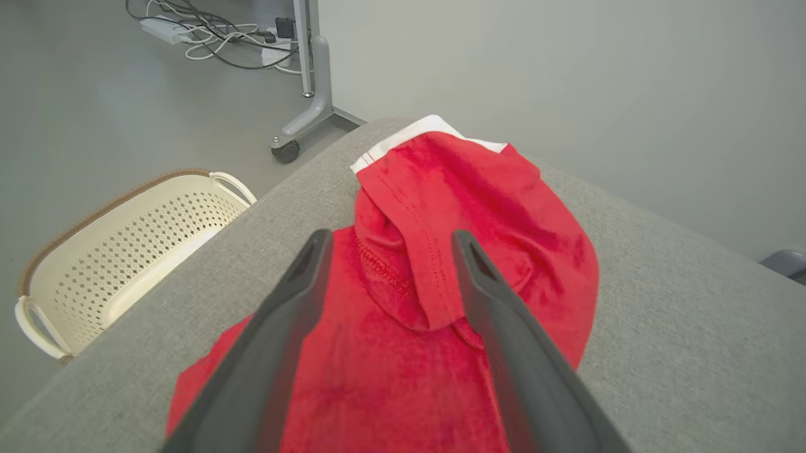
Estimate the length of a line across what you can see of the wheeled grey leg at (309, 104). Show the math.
Actual size ≈ 27.0 cm
Endpoints: (286, 162), (329, 59)
Size in pixels = √((329 − 286)² + (162 − 59)²) = 112 px
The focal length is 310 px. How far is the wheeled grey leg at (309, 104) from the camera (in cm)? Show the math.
Distance = focal length × actual size / size in pixels = 310 × 27.0 / 112 = 74.7 cm
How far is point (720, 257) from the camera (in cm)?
25.7
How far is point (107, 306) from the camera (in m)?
0.49
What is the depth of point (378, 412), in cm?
14.5
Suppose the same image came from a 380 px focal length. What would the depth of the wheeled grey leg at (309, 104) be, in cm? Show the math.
Distance = focal length × actual size / size in pixels = 380 × 27.0 / 112 = 91.6 cm
